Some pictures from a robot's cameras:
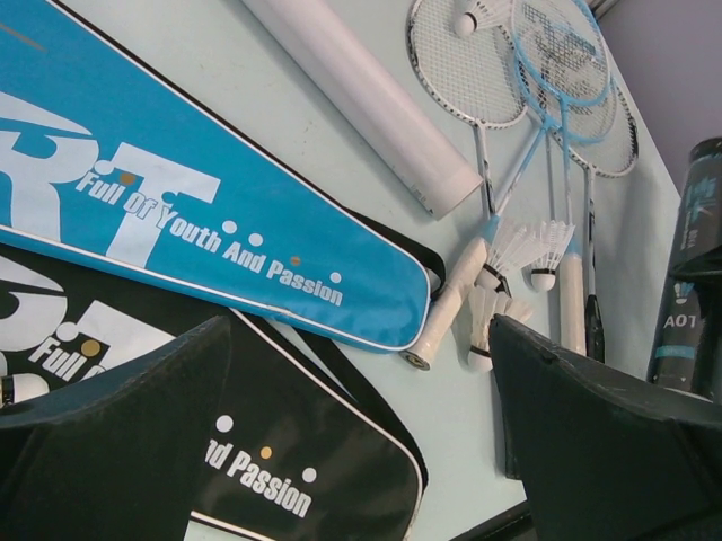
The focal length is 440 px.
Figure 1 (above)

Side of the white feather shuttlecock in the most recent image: right.
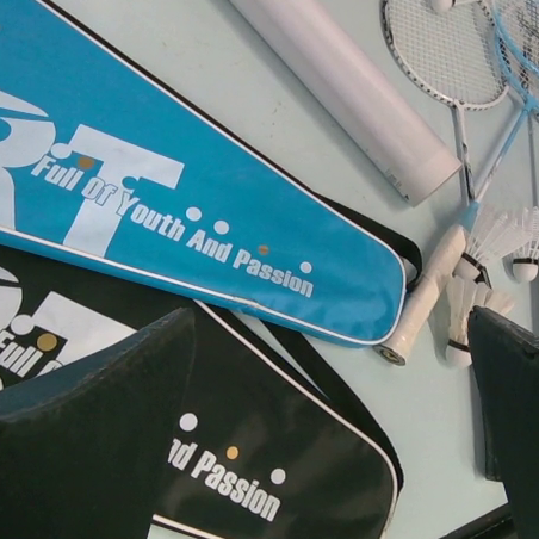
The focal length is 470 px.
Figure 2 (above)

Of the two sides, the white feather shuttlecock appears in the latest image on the right.
